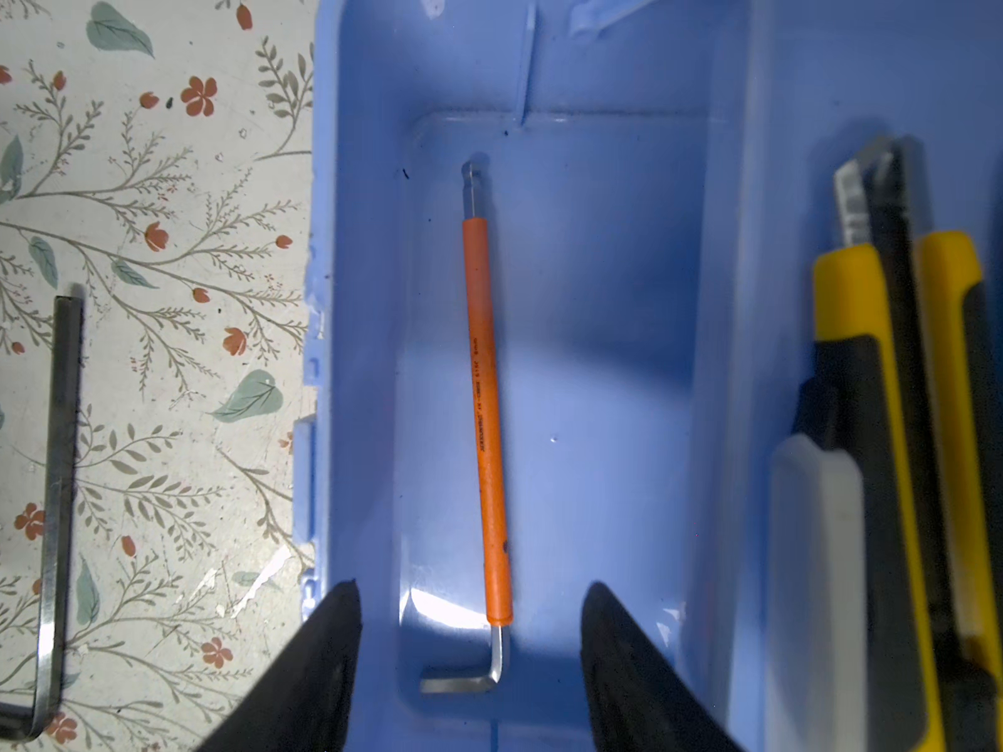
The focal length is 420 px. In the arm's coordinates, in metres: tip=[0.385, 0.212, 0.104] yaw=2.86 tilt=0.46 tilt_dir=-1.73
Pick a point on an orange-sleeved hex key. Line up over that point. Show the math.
Orange-sleeved hex key: at (488, 423)
Going straight down, the gripper lands at: (479, 492)
Error right in the image ~ 0.004 m
Error up in the image ~ 0.027 m
Image right, in the arm's axes = (cos(yaw), sin(yaw)) = (cos(2.86), sin(2.86)) = (-0.961, 0.278)
Image up, in the arm's axes = (-sin(yaw), cos(yaw)) = (-0.278, -0.961)
Move = error right * image right + error up * image up = 0.004 * (-0.961, 0.278) + 0.027 * (-0.278, -0.961) = (-0.011, -0.025) m
Goal = tip + move = (0.385, 0.212) + (-0.011, -0.025) = (0.374, 0.187) m
Length of the move = sqrt((-0.011)**2 + (-0.025)**2) = 0.027 m
Lined up to begin with (within 0.02 m)? 0.027 >= 0.02, so no
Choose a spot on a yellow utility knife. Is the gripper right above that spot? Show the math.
Yellow utility knife: at (898, 456)
Going straight down, the gripper lands at: (479, 492)
Error right in the image ~ 0.093 m
Error up in the image ~ 0.032 m
Image right, in the arm's axes = (cos(yaw), sin(yaw)) = (cos(2.86), sin(2.86)) = (-0.961, 0.278)
Image up, in the arm's axes = (-sin(yaw), cos(yaw)) = (-0.278, -0.961)
Move = error right * image right + error up * image up = 0.093 * (-0.961, 0.278) + 0.032 * (-0.278, -0.961) = (-0.098, -0.005) m
Goal = tip + move = (0.385, 0.212) + (-0.098, -0.005) = (0.287, 0.207) m
Length of the move = sqrt((-0.098)**2 + (-0.005)**2) = 0.098 m
Lined up (within 0.02 m)? 0.098 >= 0.02, so no
